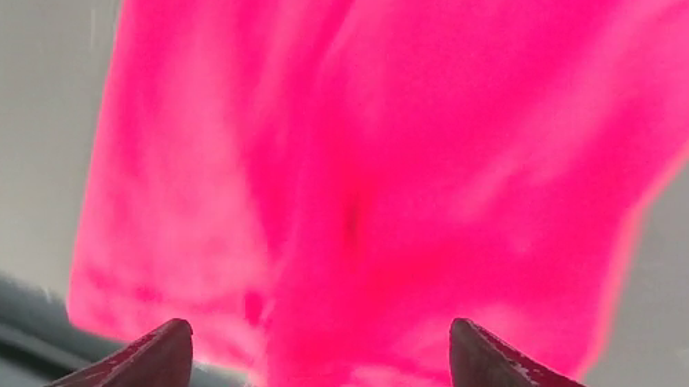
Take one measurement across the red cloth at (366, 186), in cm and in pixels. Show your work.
True size ≈ 20.8 cm
Endpoints: (87, 186), (660, 186)
Size in the image = 660 - 87 = 573 px
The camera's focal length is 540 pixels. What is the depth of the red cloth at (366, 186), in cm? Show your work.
Depth = focal length × true size / size in the image = 540 × 20.8 / 573 = 19.6 cm
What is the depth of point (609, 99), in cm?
17.4
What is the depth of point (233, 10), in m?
0.176
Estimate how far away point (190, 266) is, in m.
0.207
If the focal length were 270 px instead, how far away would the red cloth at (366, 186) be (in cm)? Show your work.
Depth = focal length × true size / size in the image = 270 × 20.8 / 573 = 9.8 cm
